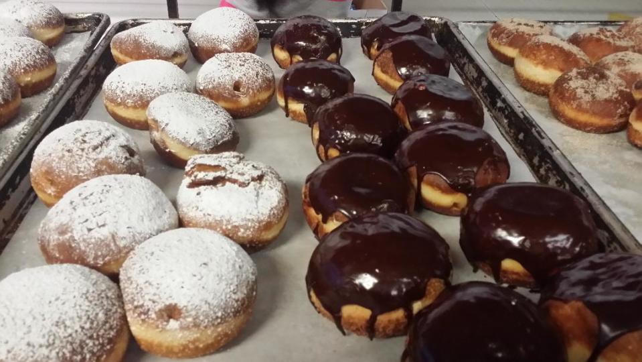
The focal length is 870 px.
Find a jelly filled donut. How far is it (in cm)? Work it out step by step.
Position in the image: (377, 274)
Edge pixels: (310, 298), (447, 247)
Span in the image = sqrt((447 - 310)^2 + (298 - 247)^2) = 146 px
Actual span: about 9.0 cm
Depth = focal length * actual span / span in the image = 870 * 9.0 / 146 = 53.6 cm
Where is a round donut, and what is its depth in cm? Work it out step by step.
Position in the image: (105, 221)
Edge pixels: (41, 245), (168, 200)
Span in the image = sqrt((168 - 41)^2 + (245 - 200)^2) = 135 px
Actual span: about 8.8 cm
Depth = focal length * actual span / span in the image = 870 * 8.8 / 135 = 56.7 cm
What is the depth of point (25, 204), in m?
0.641
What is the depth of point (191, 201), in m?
0.599
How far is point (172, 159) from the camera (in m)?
0.679
